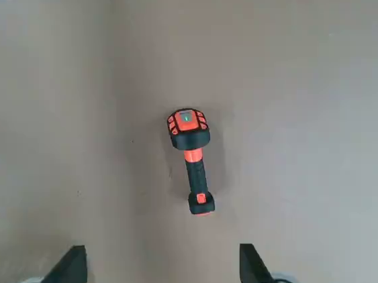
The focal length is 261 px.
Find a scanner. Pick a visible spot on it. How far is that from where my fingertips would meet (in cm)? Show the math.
Where the fingertips would meet: pixel (165, 245), depth ~ 15.6 cm
Scanner: pixel (191, 157), depth ~ 45.5 cm
Ahead = object depth - fingertip depth = 45.5 - 15.6 = 29.9 cm
Right of the fingertips ~ 3.0 cm
Down from the fingertips ~ -5.0 cm
Distance = sqrt(ahead**2 + right**2 + down**2) = sqrt(29.9**2 + 3.0**2 + (-5.0)**2) = 30.5 cm
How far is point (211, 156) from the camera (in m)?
0.529
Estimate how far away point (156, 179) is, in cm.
53.4
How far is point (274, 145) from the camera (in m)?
0.529
